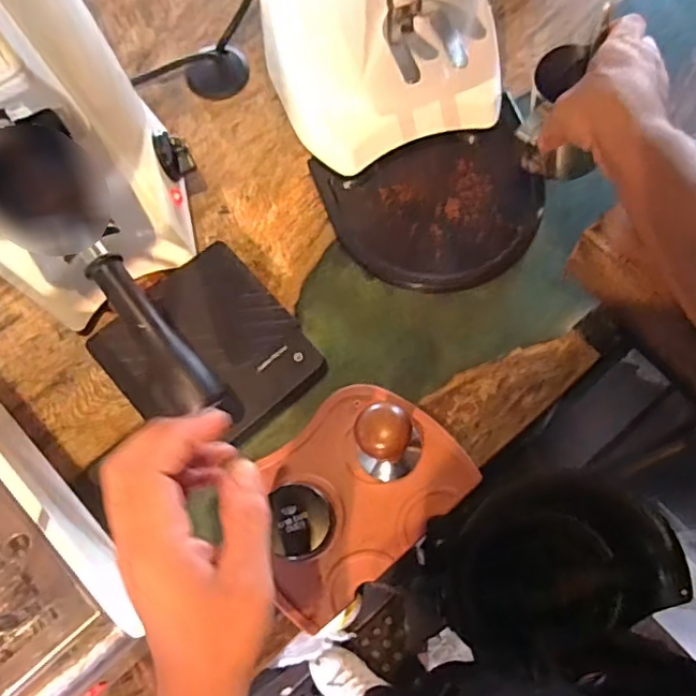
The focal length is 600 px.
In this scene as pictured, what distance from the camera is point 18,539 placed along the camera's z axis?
409mm

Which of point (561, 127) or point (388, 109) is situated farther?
point (388, 109)

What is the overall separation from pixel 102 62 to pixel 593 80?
376 mm

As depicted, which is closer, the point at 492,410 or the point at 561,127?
the point at 561,127

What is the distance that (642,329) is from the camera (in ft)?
1.688

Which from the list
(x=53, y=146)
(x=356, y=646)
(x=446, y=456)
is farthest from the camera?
(x=356, y=646)

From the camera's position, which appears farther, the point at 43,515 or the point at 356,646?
the point at 356,646

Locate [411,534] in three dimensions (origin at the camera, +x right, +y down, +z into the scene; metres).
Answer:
(0.056, 0.163, 0.505)

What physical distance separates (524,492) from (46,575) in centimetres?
45.5

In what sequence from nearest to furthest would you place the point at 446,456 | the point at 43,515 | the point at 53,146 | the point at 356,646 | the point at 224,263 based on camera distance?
the point at 43,515
the point at 53,146
the point at 446,456
the point at 224,263
the point at 356,646

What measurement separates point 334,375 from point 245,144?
0.268m

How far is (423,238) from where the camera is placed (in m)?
0.612

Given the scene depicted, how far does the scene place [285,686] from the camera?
1.208 metres

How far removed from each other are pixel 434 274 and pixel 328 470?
0.709 ft

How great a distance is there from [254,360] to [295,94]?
0.257 metres

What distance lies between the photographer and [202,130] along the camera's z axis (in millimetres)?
674

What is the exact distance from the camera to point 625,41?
471 mm

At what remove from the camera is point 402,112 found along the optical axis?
614mm

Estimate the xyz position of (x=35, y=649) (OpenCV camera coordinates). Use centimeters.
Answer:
(-19.9, 19.3, 37.5)

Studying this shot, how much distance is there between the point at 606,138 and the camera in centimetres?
43.0

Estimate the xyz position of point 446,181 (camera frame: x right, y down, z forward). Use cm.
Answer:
(10.0, -16.1, 63.0)

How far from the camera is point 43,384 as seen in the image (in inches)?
23.05

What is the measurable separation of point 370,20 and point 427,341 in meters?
0.268
